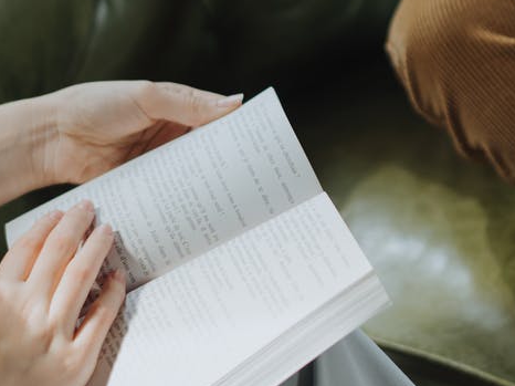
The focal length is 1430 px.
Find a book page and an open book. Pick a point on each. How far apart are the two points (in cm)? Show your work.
Book page: at (195, 190), depth ≈ 92.1 cm
Open book: at (213, 284), depth ≈ 88.8 cm
Difference in the image plane ≈ 6.0 cm
Depth difference = 92.1 − 88.8 = 3.3 cm
Straight-line distance = √(difference in the image plane² + depth difference²) = √(6.0² + 3.3²) = 6.8 cm
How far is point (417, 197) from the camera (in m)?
1.262
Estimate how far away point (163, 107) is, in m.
0.991
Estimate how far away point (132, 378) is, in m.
0.864
